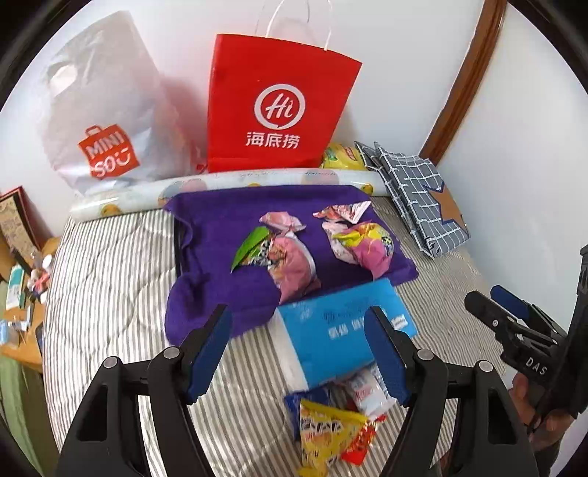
(1) Find the depth of the yellow packet at pixel [326, 432]. Give it in mm. Just the number.
Solution: 152
(2) Which is at a greater distance from the camera, the surface at [213, 432] or the surface at [353, 265]?
Solution: surface at [353, 265]
(3) Please determine whether the blue tissue pack at pixel [338, 330] is closer to the camera than the red paper bag at pixel [275, 107]. Return a boolean.
Solution: true
(4) How far away from the viewer does the paper roll at pixel [257, 179] sit? Give it in mm. Just the number.
Solution: 356
